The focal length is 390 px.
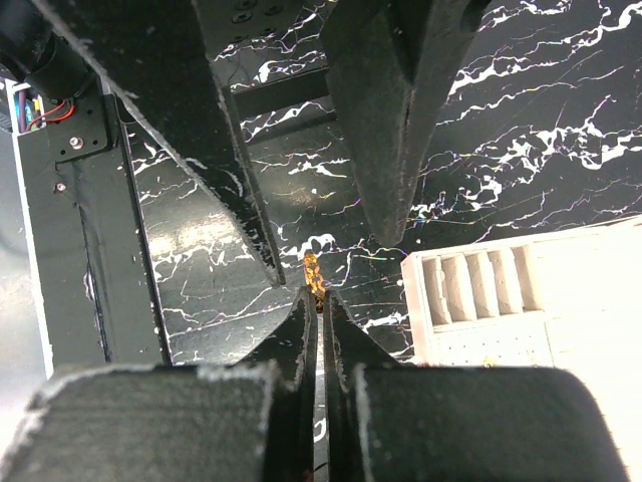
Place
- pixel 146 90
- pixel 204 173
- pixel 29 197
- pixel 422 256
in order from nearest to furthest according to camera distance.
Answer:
pixel 146 90 → pixel 204 173 → pixel 422 256 → pixel 29 197

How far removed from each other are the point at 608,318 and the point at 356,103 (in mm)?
335

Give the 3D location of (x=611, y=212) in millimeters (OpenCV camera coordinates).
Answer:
(307, -35, 416)

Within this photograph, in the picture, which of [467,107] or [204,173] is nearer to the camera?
[204,173]

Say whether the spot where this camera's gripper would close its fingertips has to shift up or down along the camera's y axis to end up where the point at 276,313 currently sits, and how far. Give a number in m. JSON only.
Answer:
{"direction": "down", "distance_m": 0.054}

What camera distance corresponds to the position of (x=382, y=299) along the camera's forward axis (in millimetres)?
415

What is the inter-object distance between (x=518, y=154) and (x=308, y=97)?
243mm

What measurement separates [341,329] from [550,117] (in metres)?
0.449

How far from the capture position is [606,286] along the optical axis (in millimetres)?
339

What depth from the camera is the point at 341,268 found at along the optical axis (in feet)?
1.389

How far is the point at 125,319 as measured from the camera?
42.5 cm

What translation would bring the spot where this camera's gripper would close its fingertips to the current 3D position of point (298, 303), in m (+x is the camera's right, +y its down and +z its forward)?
(-0.007, -0.001, -0.024)

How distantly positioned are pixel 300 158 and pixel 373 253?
0.136 metres

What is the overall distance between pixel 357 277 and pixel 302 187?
0.118 m

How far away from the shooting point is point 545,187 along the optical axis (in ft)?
1.393

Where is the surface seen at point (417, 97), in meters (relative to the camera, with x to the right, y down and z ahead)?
(0.023, -0.036, 0.095)

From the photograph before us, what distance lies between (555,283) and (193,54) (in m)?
0.363

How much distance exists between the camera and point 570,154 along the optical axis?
0.429 m

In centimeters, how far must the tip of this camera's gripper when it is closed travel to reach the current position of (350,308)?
27.3

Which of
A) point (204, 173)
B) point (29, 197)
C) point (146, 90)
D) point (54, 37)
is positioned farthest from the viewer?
point (29, 197)

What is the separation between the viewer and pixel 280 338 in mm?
95

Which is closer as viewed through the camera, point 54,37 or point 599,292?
point 599,292

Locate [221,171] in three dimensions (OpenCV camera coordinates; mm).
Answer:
(-23, -17, 88)

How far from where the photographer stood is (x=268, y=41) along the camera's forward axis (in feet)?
1.548

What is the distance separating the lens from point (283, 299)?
42.2 cm

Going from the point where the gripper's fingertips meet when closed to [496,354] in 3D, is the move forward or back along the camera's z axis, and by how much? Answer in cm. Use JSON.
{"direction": "forward", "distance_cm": 17.7}
